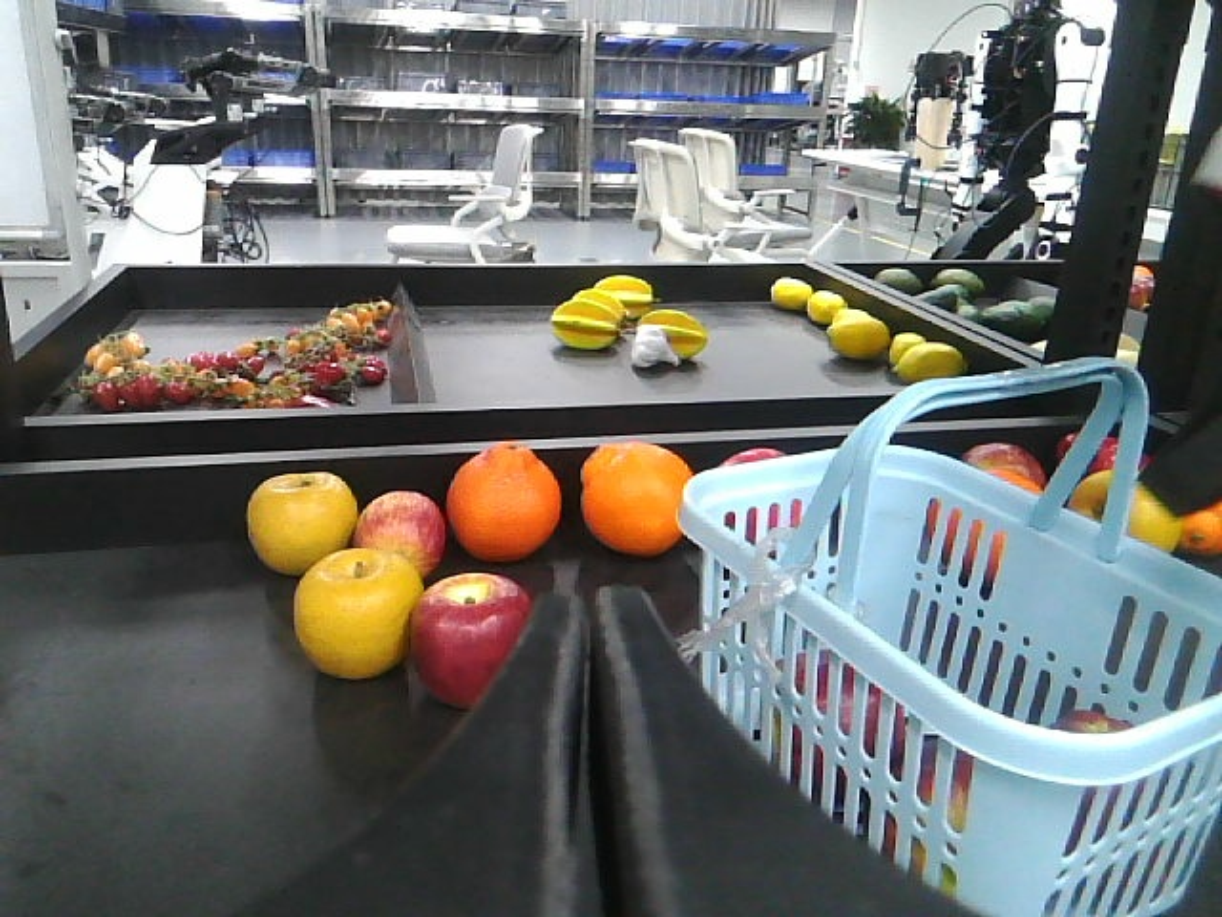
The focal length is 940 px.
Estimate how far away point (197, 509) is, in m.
0.77
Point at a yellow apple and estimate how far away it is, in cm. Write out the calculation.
Pixel: (302, 511)
Endpoints: (247, 523), (354, 523)
Span in pixels = 354 − 247 = 107 px
True span ≈ 7.8 cm
Depth = focal length × true span ÷ span in pixels = 940 × 7.8 ÷ 107 = 68.5 cm
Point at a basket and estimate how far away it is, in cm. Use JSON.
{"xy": [961, 610], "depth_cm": 58.2}
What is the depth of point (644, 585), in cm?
74.1
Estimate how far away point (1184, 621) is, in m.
0.46
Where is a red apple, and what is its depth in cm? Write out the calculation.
Pixel: (468, 619)
Endpoints: (426, 687), (497, 576)
Span in pixels = √((497 − 426)² + (687 − 576)²) = 132 px
True span ≈ 7.9 cm
Depth = focal length × true span ÷ span in pixels = 940 × 7.9 ÷ 132 = 56.3 cm
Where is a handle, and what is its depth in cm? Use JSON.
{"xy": [1121, 402], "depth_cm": 47.4}
